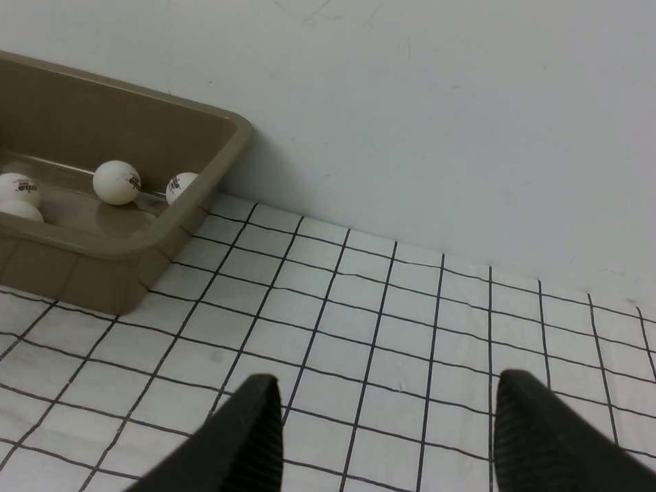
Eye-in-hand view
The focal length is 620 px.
**Question:** I'd like to know which is nearer the camera: the spot at pixel (283, 238) or the spot at pixel (75, 426). Use a full sentence.
**Answer:** Checking the spot at pixel (283, 238) against the spot at pixel (75, 426), the one with less depth is the spot at pixel (75, 426).

**Question:** Say the depth of the spot at pixel (75, 178). Use a full sentence.
**Answer:** From the viewpoint of this photo, the spot at pixel (75, 178) is 603 millimeters away.

**Question:** What's the depth to the spot at pixel (233, 50)? Use a full sentence.
**Answer:** Along the camera's viewing axis, the spot at pixel (233, 50) is 537 millimeters out.

